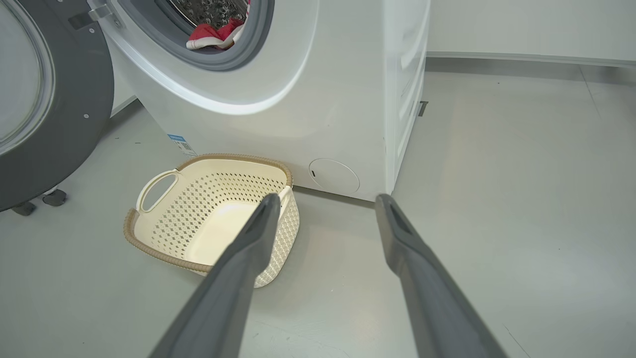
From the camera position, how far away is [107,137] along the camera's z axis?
1051mm

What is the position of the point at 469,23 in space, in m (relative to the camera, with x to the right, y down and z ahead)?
(0.447, -0.501, 0.708)

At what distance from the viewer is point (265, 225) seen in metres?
0.093

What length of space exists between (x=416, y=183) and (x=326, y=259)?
10.88 inches

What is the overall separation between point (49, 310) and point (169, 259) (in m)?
0.418

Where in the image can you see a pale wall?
[521,24]

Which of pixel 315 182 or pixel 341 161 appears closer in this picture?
pixel 341 161

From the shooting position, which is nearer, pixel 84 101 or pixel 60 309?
pixel 84 101

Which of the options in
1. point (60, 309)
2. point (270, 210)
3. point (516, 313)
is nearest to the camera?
point (270, 210)

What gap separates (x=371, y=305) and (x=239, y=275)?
15.80 inches

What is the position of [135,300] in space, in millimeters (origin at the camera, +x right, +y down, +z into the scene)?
(-383, 223, 508)

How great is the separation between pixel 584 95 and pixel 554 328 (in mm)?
711

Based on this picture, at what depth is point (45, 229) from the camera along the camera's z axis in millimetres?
713

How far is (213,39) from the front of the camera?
0.439 m

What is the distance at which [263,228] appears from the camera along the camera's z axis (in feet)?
0.301

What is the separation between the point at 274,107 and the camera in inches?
16.83

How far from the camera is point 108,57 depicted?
43.6cm

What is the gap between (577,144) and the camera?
0.561m
